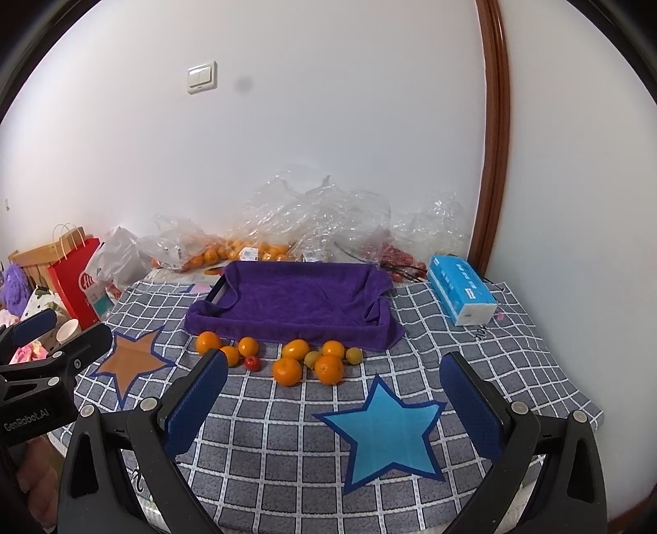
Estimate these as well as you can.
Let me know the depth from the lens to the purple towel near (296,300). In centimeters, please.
48.8 cm, roughly.
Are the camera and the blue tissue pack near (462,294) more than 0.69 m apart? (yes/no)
No
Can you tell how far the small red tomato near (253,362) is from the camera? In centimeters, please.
Roughly 34.0 cm from the viewpoint.
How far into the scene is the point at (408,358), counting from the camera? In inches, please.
13.9 in.
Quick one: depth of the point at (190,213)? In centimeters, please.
I'd estimate 64.9 cm.
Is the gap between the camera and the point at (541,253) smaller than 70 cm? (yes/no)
Yes
